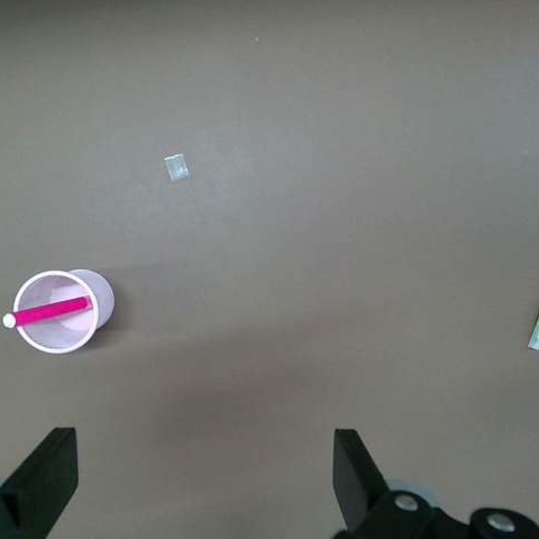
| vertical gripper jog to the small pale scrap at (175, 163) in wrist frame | 6.6 inches up. |
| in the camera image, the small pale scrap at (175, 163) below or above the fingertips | Above. |
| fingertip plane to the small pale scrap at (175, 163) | 16.0 inches. |
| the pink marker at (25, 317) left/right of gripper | Left. |
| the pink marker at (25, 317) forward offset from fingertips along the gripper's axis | 11.6 inches. |
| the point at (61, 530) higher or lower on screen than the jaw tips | Lower. |
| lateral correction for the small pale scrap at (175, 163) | 2.6 inches to the left. |
